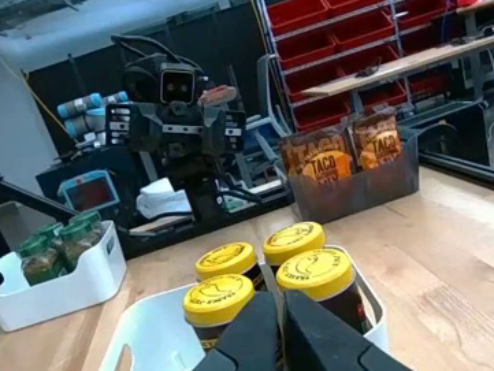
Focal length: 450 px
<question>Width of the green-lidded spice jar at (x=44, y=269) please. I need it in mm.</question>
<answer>50 mm</answer>
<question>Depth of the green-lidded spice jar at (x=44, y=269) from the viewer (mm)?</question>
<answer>608 mm</answer>
